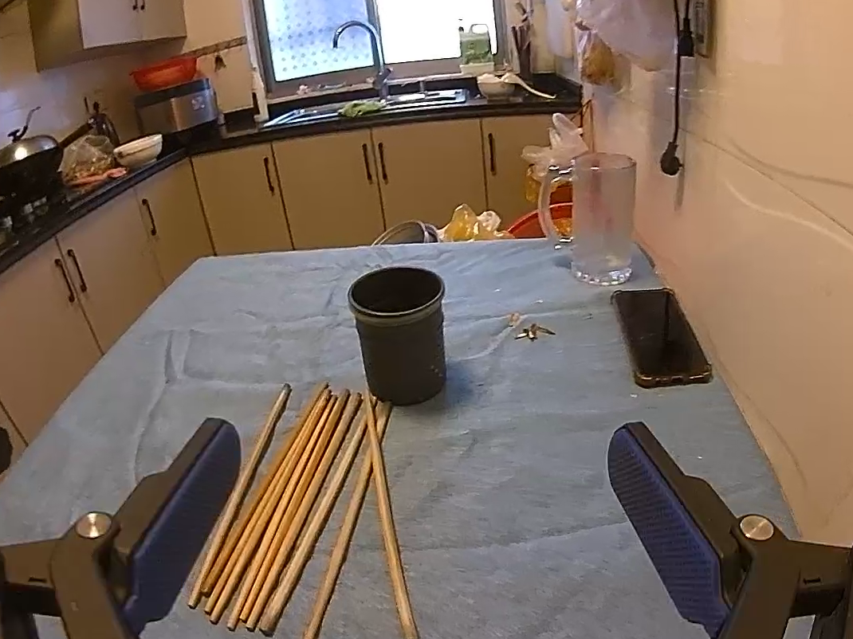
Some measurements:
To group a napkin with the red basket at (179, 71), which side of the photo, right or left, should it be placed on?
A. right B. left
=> B
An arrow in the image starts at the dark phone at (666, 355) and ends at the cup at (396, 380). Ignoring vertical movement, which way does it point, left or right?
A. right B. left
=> B
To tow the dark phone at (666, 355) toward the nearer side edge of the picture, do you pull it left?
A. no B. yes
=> A
